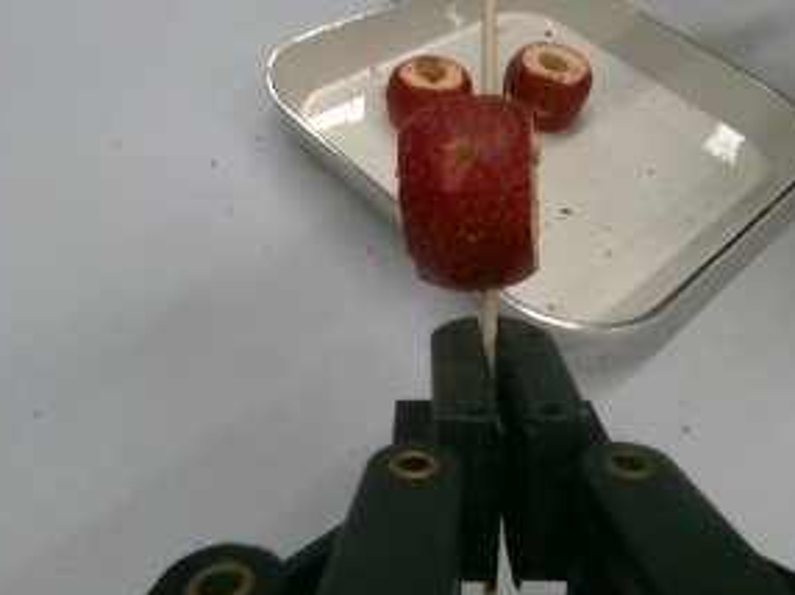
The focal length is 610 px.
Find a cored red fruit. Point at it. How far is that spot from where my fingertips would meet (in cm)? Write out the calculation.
Where the fingertips would meet: pixel (474, 373), depth ~ 11.4 cm
Cored red fruit: pixel (468, 193), depth ~ 7.5 cm
Forward = object depth - fingertip depth = 7.5 - 11.4 = -3.9 cm
Right of the fingertips ~ -0.4 cm
Down from the fingertips ~ -2.5 cm
Straight-line distance = sqrt(forward**2 + right**2 + down**2) = sqrt((-3.9)**2 + (-0.4)**2 + (-2.5)**2) = 4.6 cm
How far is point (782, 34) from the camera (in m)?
0.281
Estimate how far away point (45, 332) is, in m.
0.154
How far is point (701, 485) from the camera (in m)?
0.148
